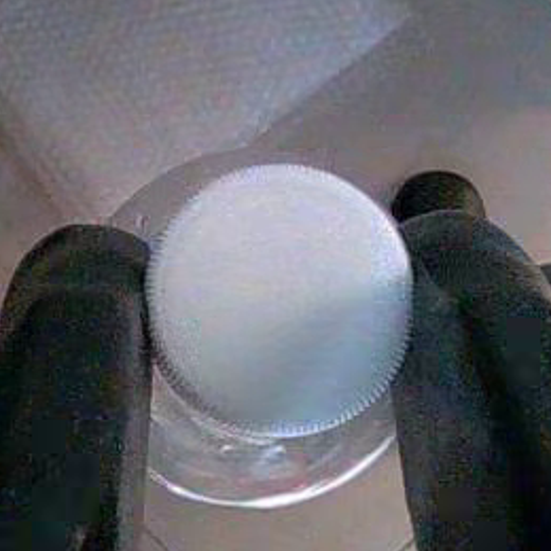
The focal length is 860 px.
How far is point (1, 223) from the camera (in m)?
0.657
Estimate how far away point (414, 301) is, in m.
0.087
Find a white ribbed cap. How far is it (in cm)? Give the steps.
Location: (278, 270)
Opposite edges: (279, 166), (279, 435)
Size in pixels = 435 - 166 = 269 px
Actual size ≈ 2.7 cm
Distance from the camera = focal length × actual size / size in pixels = 860 × 2.7 / 269 = 8.6 cm
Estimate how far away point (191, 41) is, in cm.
61.7
